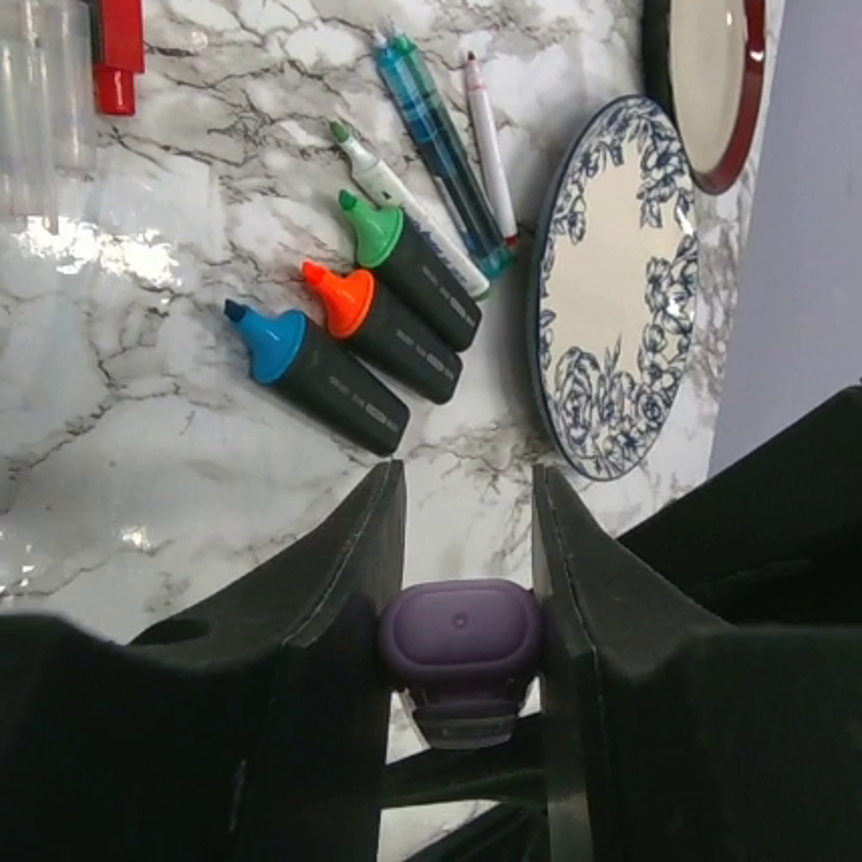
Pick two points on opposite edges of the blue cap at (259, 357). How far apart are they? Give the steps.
Real size ≈ 2.2 cm
Edge pixels: (256, 381), (266, 317)
Size in pixels = sqrt((266 - 256)^2 + (381 - 317)^2) = 65 px
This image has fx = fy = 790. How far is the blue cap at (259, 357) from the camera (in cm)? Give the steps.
Depth = focal length * real size / size in pixels = 790 * 2.2 / 65 = 26.7 cm
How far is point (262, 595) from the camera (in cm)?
8.7
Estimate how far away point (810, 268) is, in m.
0.72
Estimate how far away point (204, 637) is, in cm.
7.2
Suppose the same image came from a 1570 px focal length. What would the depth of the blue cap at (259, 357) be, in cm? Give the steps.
Depth = focal length * real size / size in pixels = 1570 * 2.2 / 65 = 53.1 cm
